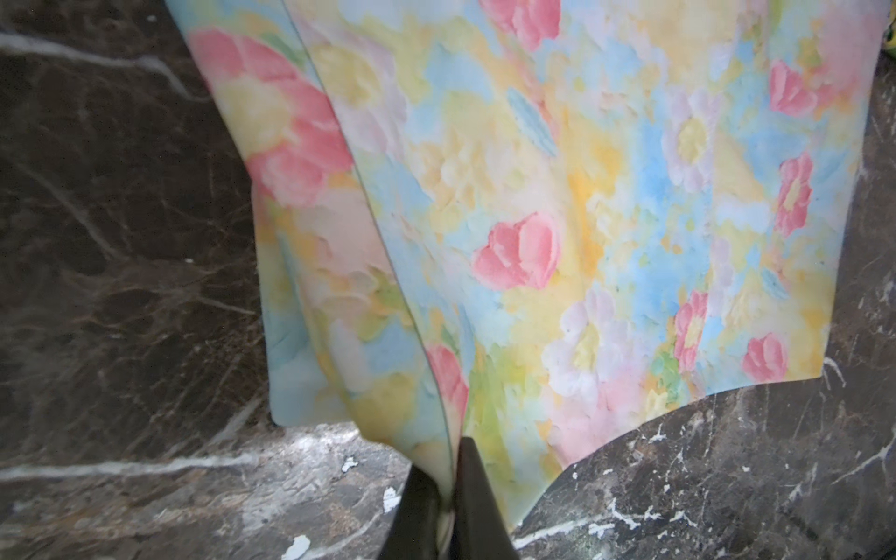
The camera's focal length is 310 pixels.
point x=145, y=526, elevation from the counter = 0.0cm
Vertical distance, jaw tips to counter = 4.3cm
